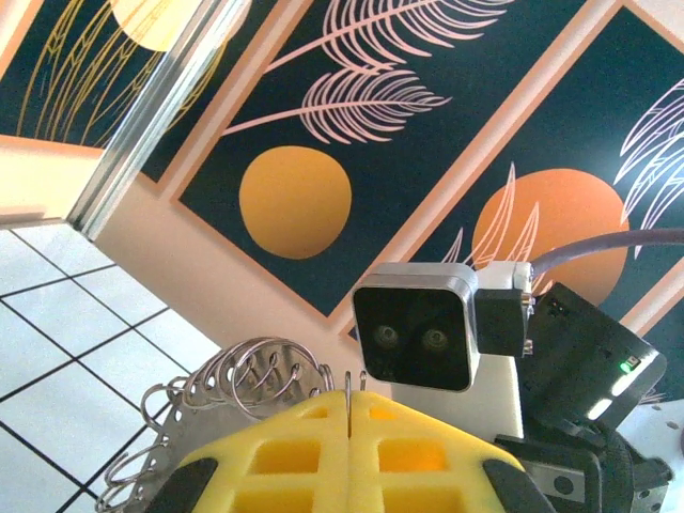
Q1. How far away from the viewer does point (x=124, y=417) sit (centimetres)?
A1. 41.1 centimetres

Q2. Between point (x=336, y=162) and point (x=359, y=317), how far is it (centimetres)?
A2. 51.7 centimetres

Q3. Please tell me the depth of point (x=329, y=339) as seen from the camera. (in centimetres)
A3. 69.4 centimetres

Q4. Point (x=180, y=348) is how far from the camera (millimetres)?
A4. 556 millimetres

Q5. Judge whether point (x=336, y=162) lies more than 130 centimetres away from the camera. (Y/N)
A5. N

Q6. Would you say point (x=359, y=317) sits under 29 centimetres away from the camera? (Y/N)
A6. Y

